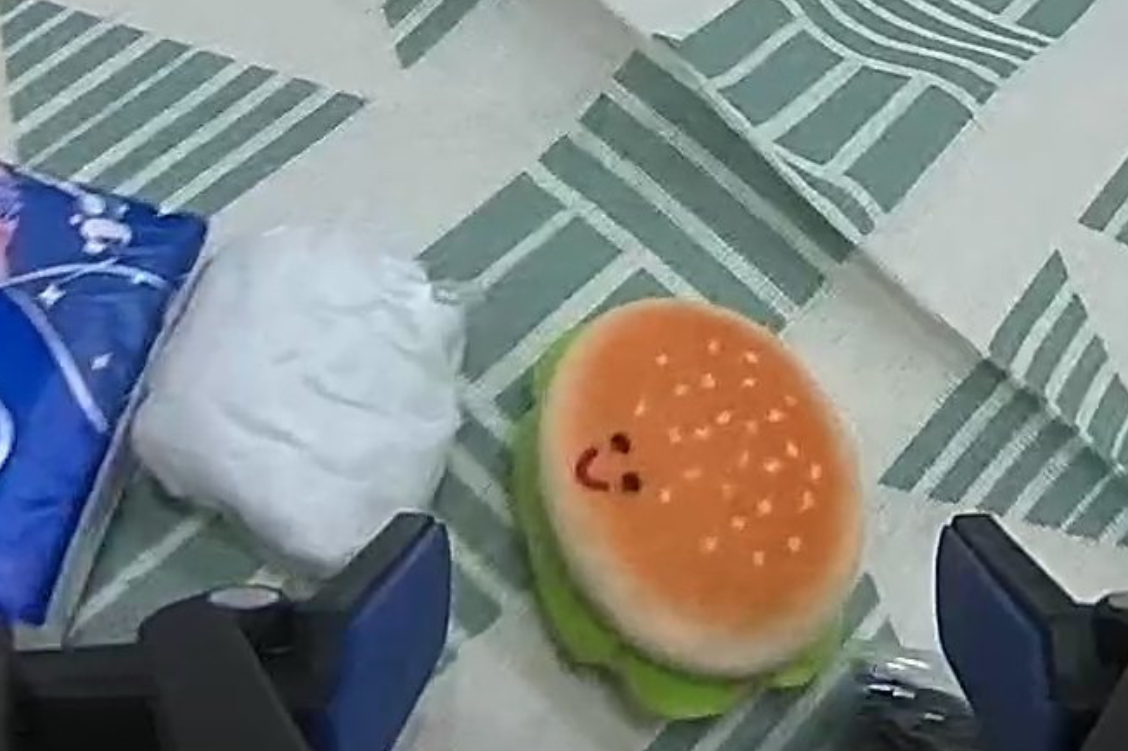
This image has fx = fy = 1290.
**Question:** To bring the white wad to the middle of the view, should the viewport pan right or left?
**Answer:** Left

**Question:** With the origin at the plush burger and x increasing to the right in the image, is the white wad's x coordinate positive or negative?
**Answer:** Negative

